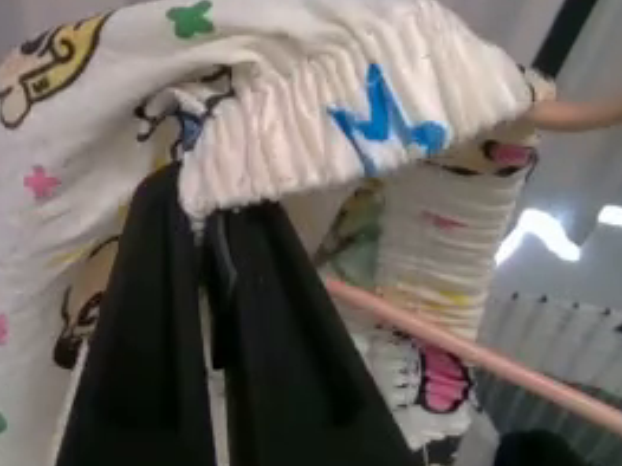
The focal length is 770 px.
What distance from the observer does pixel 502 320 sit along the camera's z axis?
3.482ft

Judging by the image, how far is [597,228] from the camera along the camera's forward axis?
1.820 metres

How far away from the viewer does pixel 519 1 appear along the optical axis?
4.281ft

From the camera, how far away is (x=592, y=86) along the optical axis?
1.458 metres

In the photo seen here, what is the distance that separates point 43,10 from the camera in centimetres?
101.3

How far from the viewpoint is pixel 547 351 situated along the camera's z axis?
109.8cm

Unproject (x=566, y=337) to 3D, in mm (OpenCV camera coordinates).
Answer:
(312, 131, 1072)

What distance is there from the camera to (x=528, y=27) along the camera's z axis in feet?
4.433

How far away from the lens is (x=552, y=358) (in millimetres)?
1103

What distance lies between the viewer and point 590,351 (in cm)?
108.4

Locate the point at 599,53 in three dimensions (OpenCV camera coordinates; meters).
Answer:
(0.468, -0.302, 1.412)
